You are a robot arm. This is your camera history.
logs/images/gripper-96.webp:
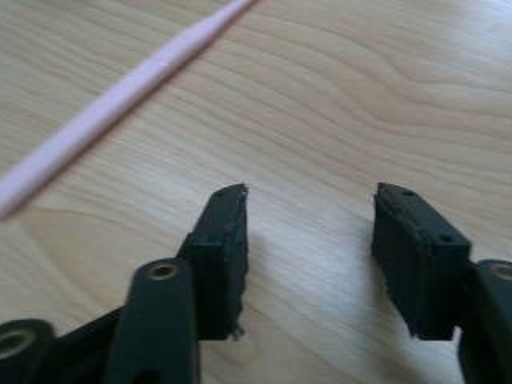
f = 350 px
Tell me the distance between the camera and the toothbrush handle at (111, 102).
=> ~15.2 cm
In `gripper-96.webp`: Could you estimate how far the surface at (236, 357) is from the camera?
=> ~10.2 cm
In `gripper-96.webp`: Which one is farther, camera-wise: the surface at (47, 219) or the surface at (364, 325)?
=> The surface at (47, 219)
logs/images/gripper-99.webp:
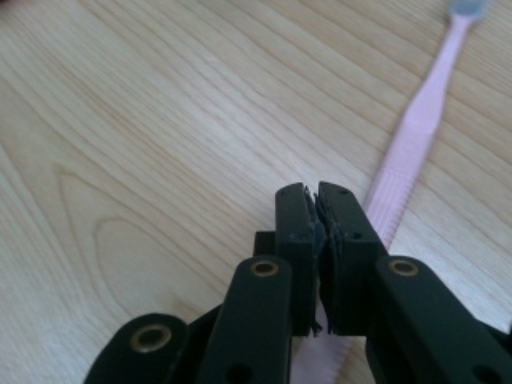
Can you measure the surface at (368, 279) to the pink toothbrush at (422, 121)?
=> ~7.8 cm
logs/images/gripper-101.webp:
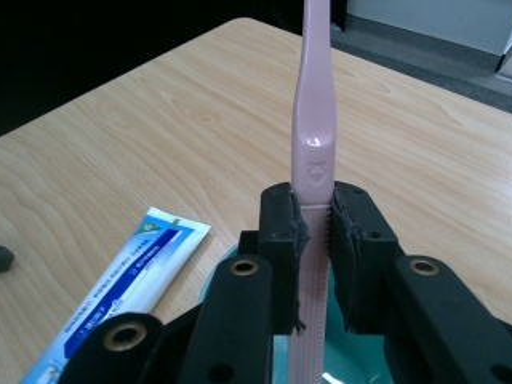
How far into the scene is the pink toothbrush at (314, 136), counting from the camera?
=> ~9.0 cm
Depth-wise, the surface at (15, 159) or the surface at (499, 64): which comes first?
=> The surface at (15, 159)
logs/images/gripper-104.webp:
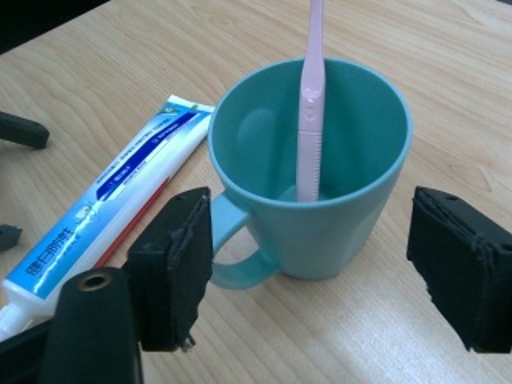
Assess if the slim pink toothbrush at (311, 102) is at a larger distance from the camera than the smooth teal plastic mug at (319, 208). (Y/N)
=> Y
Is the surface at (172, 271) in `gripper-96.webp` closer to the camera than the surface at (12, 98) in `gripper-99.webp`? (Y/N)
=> Y
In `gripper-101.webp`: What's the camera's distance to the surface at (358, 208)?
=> ~8.7 cm
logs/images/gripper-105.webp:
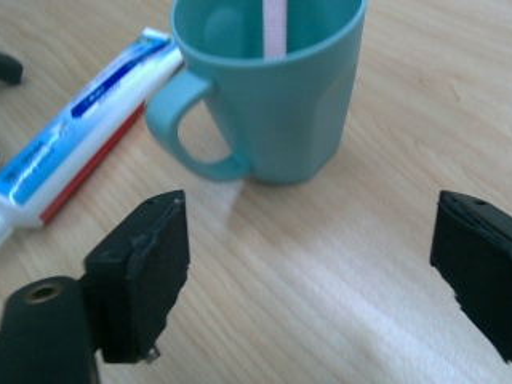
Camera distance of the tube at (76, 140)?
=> ~23.2 cm
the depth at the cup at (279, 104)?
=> ~14.8 cm
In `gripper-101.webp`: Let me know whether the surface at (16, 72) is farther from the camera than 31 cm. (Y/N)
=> Y
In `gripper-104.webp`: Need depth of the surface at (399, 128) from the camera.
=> ~15.1 cm
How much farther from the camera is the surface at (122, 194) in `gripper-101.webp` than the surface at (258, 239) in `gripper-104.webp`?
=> 15.2 cm
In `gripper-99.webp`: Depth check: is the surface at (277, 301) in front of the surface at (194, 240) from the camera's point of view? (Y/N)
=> Y
